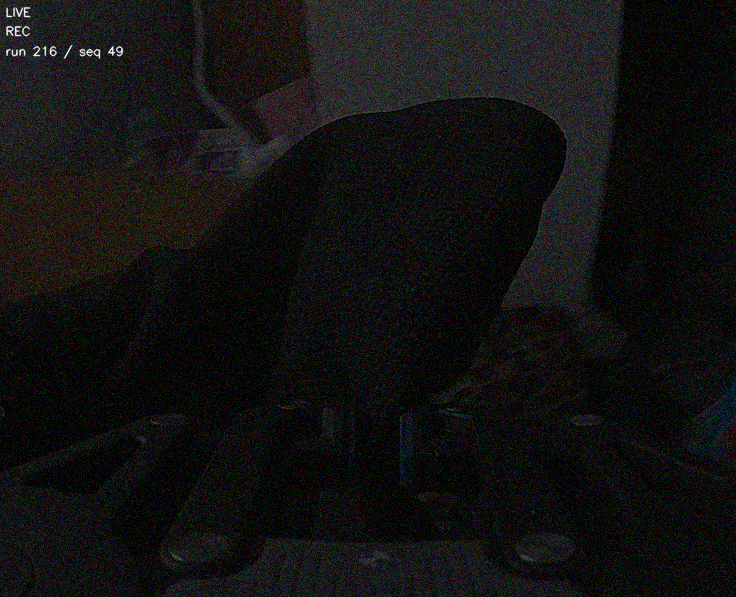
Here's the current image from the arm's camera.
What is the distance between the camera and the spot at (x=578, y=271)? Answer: 0.534 m.
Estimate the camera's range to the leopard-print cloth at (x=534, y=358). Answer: 0.503 m.
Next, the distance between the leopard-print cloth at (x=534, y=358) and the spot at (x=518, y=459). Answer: 0.444 m.
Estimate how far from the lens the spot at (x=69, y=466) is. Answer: 0.072 m.
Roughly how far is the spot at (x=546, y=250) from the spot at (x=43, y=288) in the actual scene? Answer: 0.674 m.
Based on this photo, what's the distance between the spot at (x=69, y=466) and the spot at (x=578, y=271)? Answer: 0.523 m.
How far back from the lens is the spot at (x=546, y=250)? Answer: 0.525 m.
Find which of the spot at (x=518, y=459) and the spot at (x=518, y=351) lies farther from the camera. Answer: The spot at (x=518, y=351).
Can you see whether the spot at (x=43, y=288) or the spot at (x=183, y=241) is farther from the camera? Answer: The spot at (x=43, y=288).
